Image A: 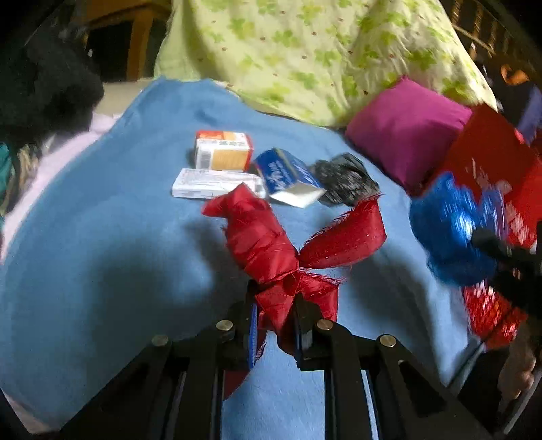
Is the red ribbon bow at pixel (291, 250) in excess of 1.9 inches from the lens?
yes
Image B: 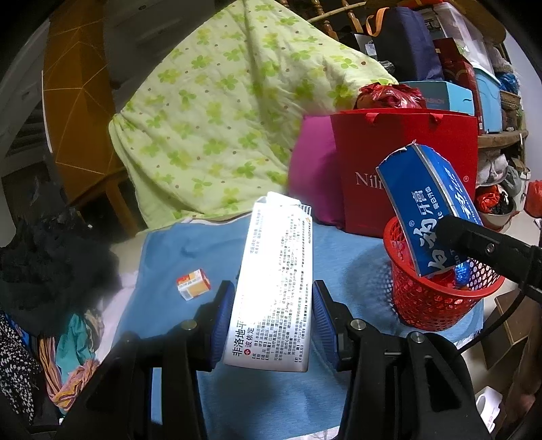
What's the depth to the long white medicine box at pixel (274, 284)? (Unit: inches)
4.3 inches.
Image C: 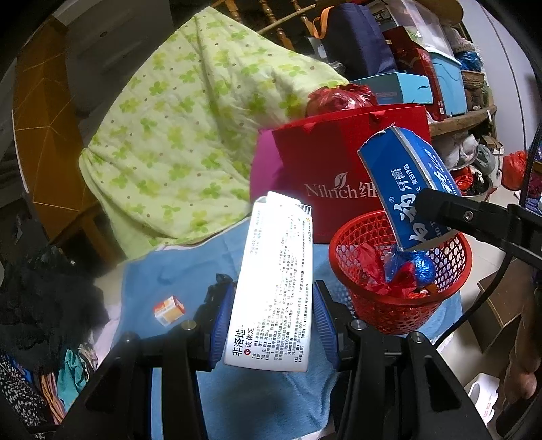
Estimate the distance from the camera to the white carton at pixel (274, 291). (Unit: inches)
Approximately 4.2 inches.
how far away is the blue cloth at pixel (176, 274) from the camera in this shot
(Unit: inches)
It's about 28.3 inches away.
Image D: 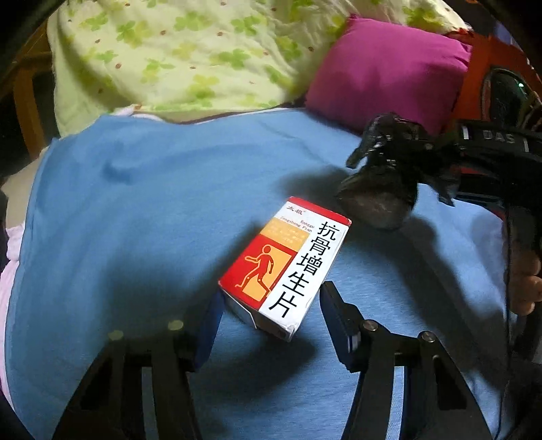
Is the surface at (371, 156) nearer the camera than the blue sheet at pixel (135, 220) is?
yes
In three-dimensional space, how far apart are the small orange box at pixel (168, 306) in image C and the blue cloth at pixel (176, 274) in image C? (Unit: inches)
About 9.4 inches apart.
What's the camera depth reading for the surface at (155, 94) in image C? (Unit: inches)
Maybe 33.9 inches.
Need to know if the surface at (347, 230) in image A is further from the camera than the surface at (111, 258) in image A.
no
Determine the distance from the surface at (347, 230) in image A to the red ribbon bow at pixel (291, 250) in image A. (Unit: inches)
Roughly 1.3 inches.
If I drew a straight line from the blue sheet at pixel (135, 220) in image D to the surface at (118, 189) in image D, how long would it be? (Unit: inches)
Around 3.7 inches, point to point.
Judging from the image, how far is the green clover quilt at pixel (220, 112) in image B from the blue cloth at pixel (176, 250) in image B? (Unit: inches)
Somewhere around 29.9 inches.
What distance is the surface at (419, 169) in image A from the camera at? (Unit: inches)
Depth: 15.7 inches.
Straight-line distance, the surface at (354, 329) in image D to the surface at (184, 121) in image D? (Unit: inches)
About 20.8 inches.
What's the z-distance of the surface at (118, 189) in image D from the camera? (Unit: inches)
Looks like 9.4 inches.
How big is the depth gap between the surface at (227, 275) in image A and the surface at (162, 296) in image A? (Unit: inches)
by 1.2 inches
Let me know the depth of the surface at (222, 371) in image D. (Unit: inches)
The surface at (222, 371) in image D sits about 4.3 inches away.
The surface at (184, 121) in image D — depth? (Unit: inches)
About 16.7 inches from the camera.
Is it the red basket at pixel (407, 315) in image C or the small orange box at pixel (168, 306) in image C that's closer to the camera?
The red basket is closer.
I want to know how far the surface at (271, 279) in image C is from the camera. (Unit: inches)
It's roughly 4.4 inches from the lens.
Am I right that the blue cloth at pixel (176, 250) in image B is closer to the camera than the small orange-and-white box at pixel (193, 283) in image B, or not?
no
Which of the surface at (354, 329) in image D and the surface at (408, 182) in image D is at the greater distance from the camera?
The surface at (408, 182) in image D is further away.
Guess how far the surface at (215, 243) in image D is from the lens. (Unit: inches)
Maybe 7.0 inches.
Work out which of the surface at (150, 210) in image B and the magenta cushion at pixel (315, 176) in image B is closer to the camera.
The closer one is the magenta cushion at pixel (315, 176) in image B.
